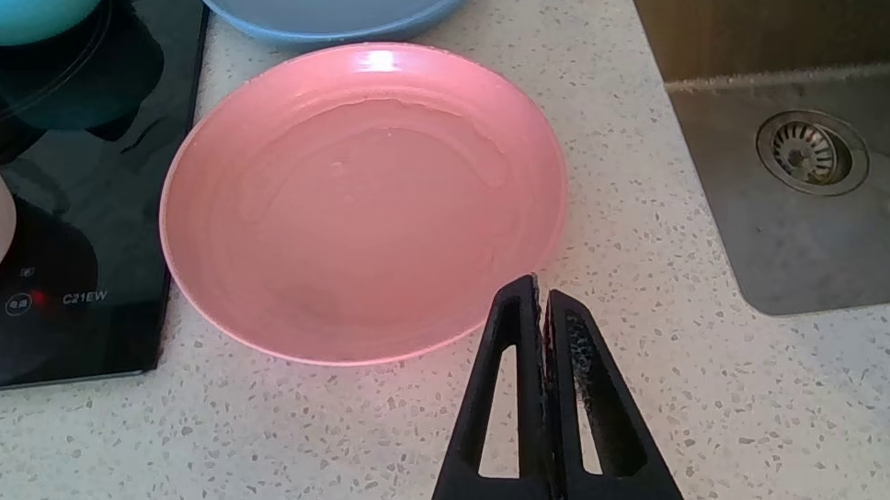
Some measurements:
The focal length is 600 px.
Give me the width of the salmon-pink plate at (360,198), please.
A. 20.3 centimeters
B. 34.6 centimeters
A
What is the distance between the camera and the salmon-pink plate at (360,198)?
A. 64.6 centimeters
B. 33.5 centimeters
B
